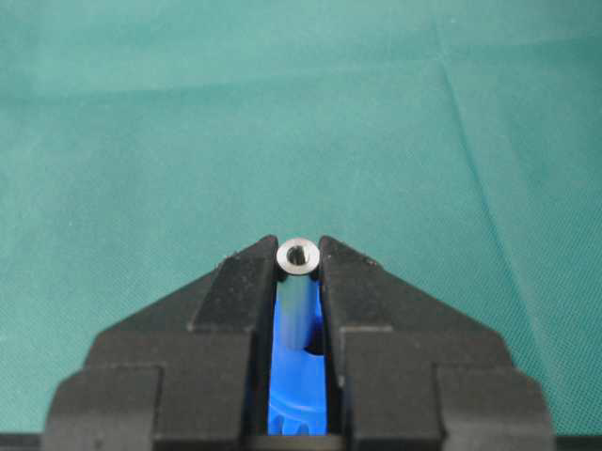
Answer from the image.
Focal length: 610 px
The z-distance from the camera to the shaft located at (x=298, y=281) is 0.145 m.
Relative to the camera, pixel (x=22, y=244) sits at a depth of 0.271 m.
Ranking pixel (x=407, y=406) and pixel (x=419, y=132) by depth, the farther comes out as pixel (x=419, y=132).
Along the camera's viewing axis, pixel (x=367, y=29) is 0.333 m out.
